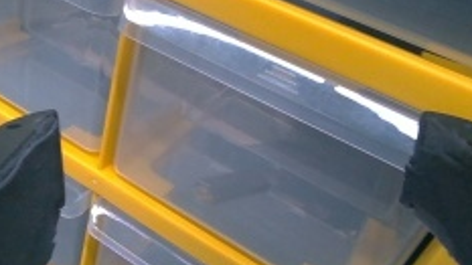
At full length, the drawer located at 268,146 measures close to 10.9 centimeters.
